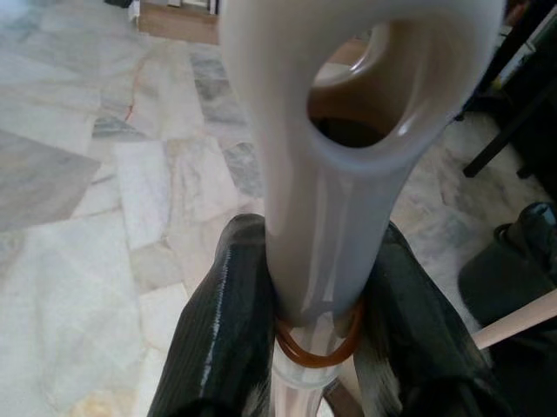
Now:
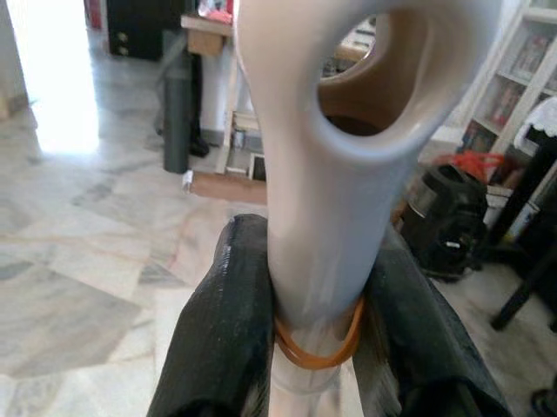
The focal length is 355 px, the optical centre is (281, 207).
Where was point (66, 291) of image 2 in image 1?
[7, 147]
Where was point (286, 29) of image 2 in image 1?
moved
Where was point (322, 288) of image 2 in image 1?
moved
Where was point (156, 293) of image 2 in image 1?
[114, 147]
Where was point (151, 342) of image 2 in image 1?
[117, 198]
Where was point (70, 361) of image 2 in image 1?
[29, 219]
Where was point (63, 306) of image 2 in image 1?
[8, 163]
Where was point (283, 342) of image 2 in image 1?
on the gripper
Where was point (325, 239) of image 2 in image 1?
moved
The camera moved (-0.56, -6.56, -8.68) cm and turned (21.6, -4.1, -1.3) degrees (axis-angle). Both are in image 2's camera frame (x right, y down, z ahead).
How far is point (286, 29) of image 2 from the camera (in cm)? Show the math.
In image 1: it moved, so can't triangulate
Depth ≈ 5.3 cm
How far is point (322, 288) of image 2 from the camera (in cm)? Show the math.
In image 1: it moved, so can't triangulate
Depth ≈ 6.4 cm
